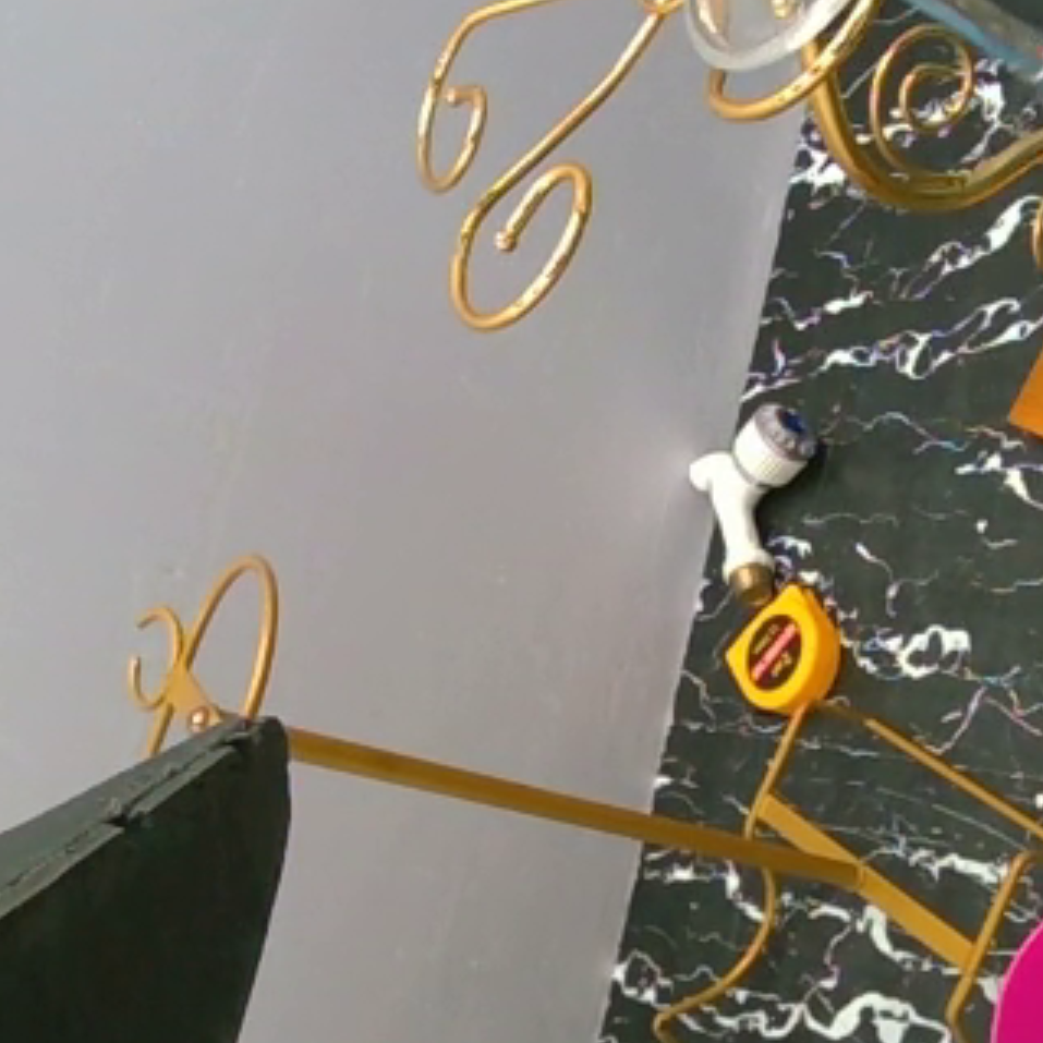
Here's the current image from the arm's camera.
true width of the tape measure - 5.9 cm
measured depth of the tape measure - 71.5 cm
